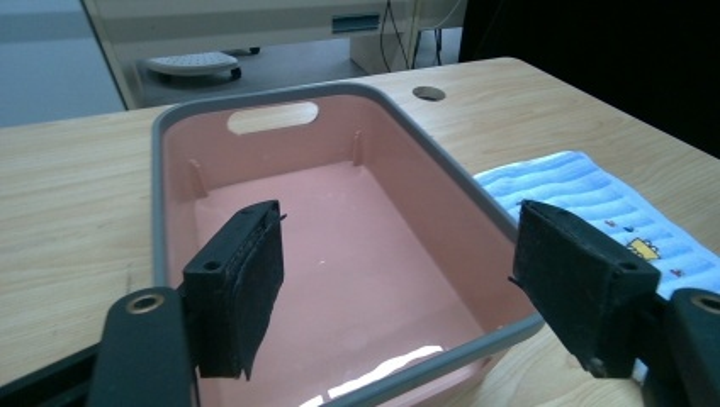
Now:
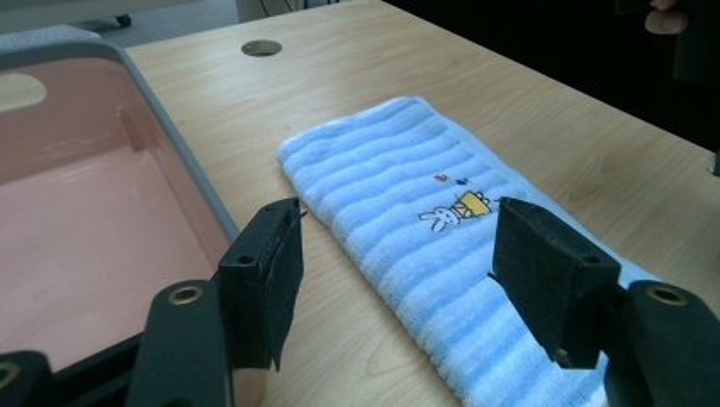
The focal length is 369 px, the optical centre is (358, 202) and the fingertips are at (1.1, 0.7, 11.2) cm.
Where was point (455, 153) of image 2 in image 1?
[620, 204]
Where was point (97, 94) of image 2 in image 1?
[347, 120]
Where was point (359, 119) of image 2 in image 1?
[532, 165]
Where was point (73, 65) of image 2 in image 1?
[341, 99]
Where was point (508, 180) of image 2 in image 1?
[673, 234]
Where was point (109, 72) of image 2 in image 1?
[363, 106]
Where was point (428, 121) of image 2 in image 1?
[593, 174]
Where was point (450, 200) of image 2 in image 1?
[622, 243]
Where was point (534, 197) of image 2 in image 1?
[699, 252]
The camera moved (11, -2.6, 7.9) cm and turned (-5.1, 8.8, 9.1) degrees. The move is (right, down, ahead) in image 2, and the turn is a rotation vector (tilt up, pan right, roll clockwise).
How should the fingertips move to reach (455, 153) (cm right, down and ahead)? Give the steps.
In image 1: (620, 204)
Lens distortion: small
With the camera's turn undone = (620, 204) rotated by (5.1, -8.8, -9.1) degrees = (539, 138)
Shift in x = 539 - 455 = 84 px
Pixels from centre = 539 - 358 = 181 px
Depth = (focal length * move right - pixels from centre * move ahead) / shift = (369 * 11 - 181 * 7.9) / 84 = (4059 - 1429.9) / 84 = 2629.1 / 84 = 31.3 cm
Right of the camera = (x - centre x) * depth / focal length = (455 - 358) * 31.3 / 369 = 8.2 cm
Down from the camera = (y - centre y) * depth / focal length = (153 - 202) * 31.3 / 369 = -4.2 cm
From the fingertips = (right, down, depth) - fingertips = (8.2, -4.2, 31.3) - (1.1, 0.7, 11.2) = (7.1, -4.9, 20.1) cm
Would closing now pinch that exact spot? no
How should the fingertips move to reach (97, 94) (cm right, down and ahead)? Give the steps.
In image 1: (347, 120)
Lens distortion: small
With the camera's turn undone = (347, 120) rotated by (5.1, -8.8, -9.1) degrees = (273, 90)
Shift in x = 273 - 97 = 176 px
Pixels from centre = 273 - 358 = -85 px
Depth = (focal length * move right - pixels from centre * move ahead) / shift = (369 * 11 - (-85) * 7.9) / 176 = (4059 - (-671.5)) / 176 = 4730.5 / 176 = 26.9 cm
Right of the camera: about -19.3 cm
Down from the camera: about -8.0 cm
From the fingertips = (right, down, depth) - fingertips = (-19.3, -8.0, 26.9) - (1.1, 0.7, 11.2) = (-20.4, -8.7, 15.7) cm
Would closing now pinch that exact spot? no
